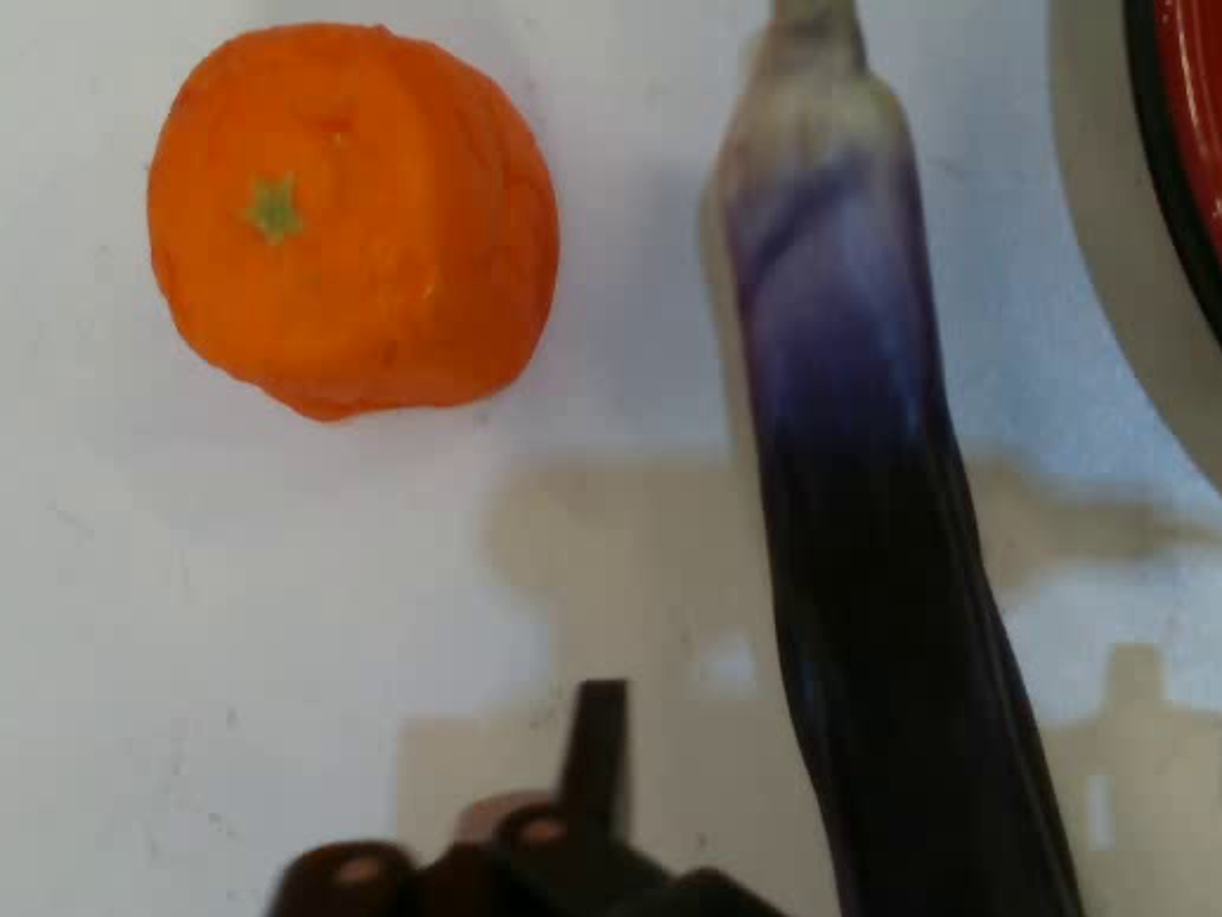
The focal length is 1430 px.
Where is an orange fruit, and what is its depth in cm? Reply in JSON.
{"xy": [358, 213], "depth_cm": 21.0}
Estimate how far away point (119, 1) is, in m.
0.276
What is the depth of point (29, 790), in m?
0.279
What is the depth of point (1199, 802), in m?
0.237
